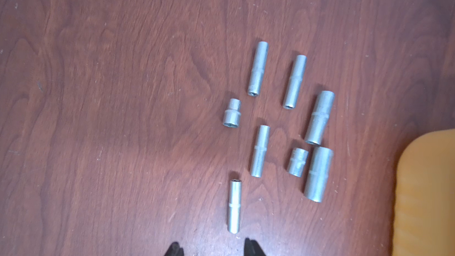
lateral correction for the long socket at (234, 210): right
the long socket at (234, 210) offset from the fingertips along pointing direction: 7 centimeters
